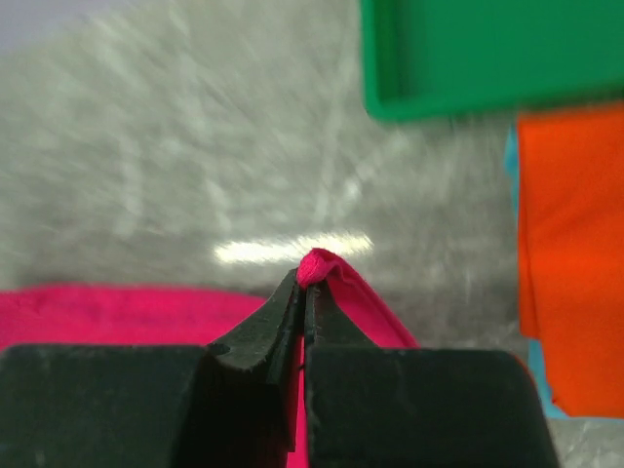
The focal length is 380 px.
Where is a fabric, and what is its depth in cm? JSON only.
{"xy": [570, 214], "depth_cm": 27.6}
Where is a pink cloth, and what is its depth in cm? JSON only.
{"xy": [74, 314], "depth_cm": 47.7}
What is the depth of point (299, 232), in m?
0.39
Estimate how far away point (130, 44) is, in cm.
49.5
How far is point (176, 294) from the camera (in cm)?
42.7
